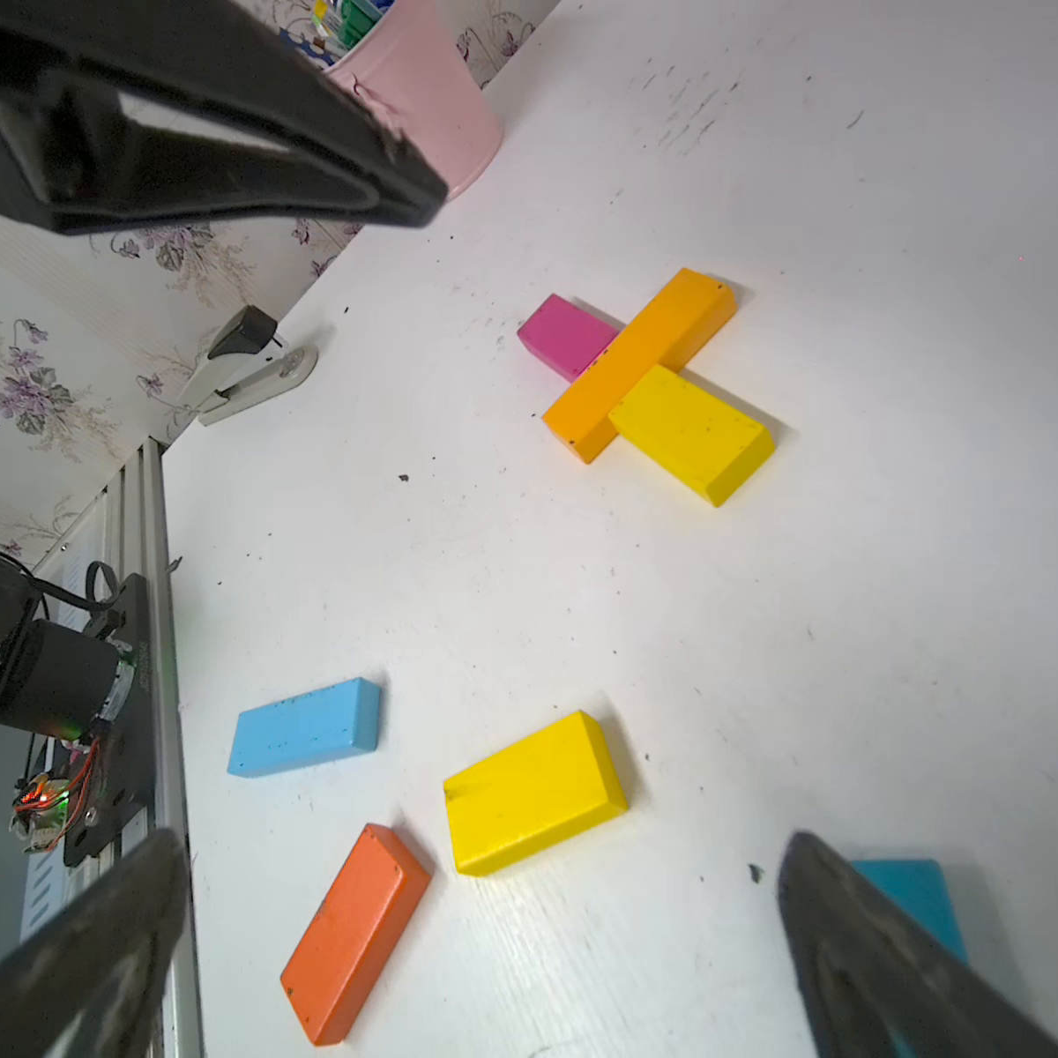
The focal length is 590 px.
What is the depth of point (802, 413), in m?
0.22
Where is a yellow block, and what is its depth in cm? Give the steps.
Position in the image: (543, 791)
Opposite edges: (450, 832), (609, 757)
Apparent size = sqrt((609 - 450)**2 + (832 - 757)**2) = 176 px
Real size ~ 6.2 cm
Depth = focal length * real size / apparent size = 590 * 6.2 / 176 = 20.8 cm
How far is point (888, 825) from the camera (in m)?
0.15
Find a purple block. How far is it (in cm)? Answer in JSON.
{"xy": [566, 336], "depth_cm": 29.4}
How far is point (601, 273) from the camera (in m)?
0.32
